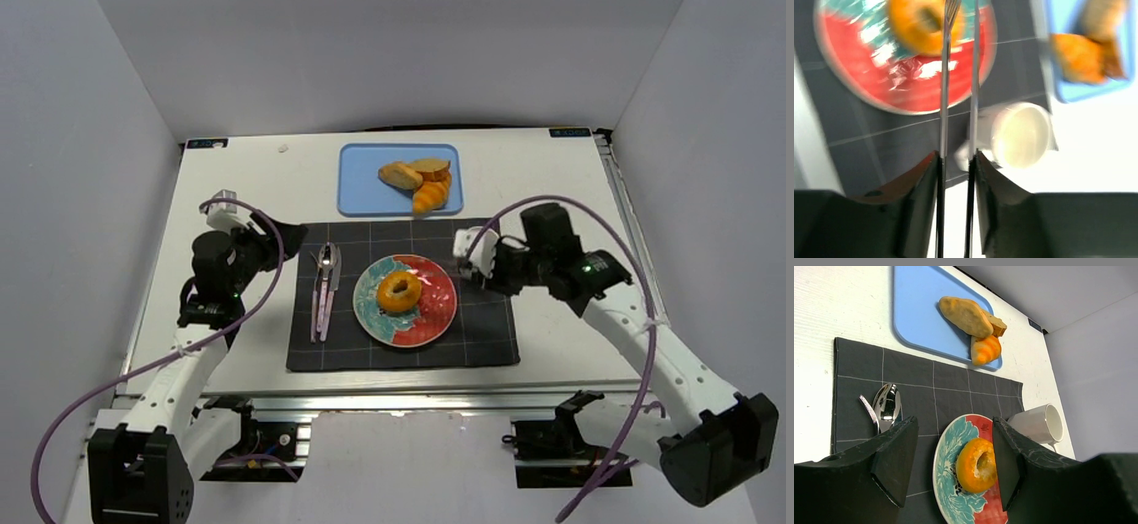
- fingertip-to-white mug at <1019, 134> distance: 13 centimetres
